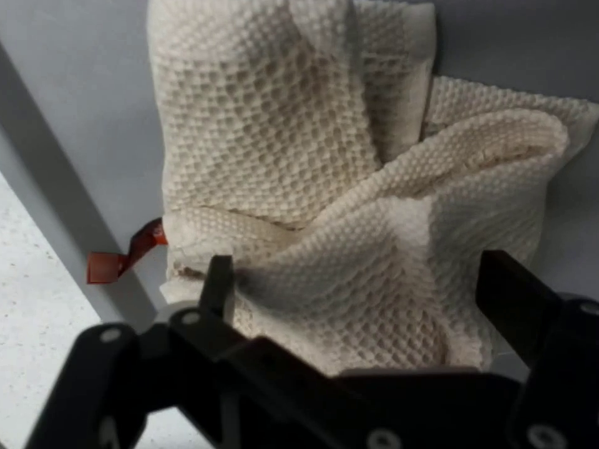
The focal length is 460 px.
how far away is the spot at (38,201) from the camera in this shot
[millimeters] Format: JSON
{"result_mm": 181}
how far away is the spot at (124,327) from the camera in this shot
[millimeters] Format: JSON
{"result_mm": 107}
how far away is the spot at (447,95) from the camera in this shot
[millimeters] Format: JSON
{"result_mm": 163}
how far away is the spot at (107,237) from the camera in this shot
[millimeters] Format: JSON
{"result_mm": 206}
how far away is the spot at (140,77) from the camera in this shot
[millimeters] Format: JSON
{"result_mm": 166}
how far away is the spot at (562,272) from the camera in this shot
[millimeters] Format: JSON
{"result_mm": 213}
